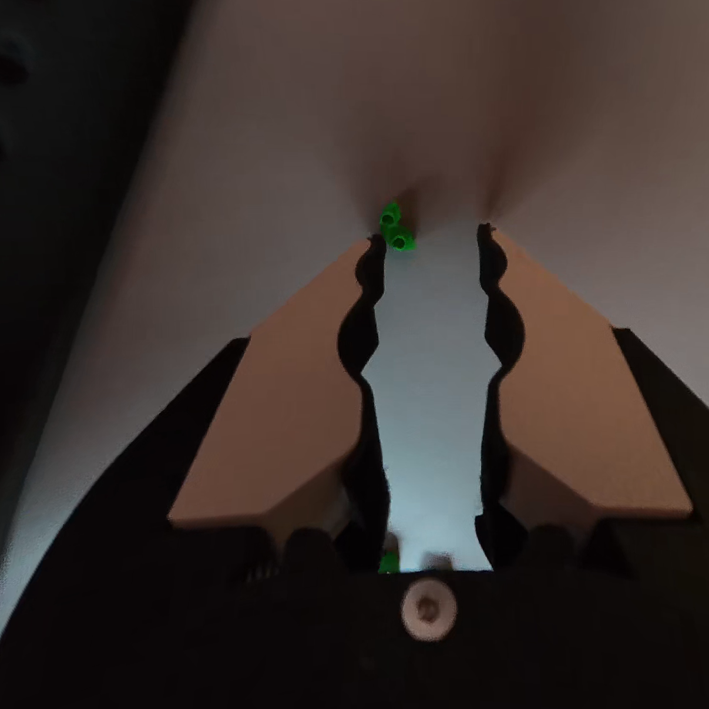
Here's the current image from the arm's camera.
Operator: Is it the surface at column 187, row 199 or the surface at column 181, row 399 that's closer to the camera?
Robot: surface at column 181, row 399
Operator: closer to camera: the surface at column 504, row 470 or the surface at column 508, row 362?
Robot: surface at column 504, row 470
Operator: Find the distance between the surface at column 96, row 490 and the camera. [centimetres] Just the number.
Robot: 7.8
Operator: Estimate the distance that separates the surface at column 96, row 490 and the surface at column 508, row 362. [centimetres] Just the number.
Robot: 7.2
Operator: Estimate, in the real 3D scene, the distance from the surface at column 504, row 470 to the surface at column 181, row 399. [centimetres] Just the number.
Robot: 5.5
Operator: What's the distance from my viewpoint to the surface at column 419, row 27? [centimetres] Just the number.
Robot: 12.3
